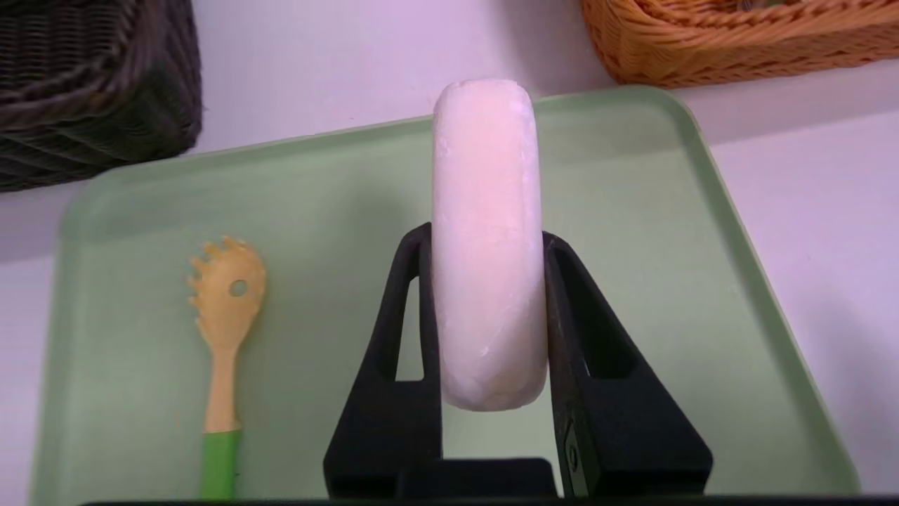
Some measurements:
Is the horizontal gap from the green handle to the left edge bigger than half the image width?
No
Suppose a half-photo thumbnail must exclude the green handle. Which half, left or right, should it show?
Right
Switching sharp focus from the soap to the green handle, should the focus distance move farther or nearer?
Farther
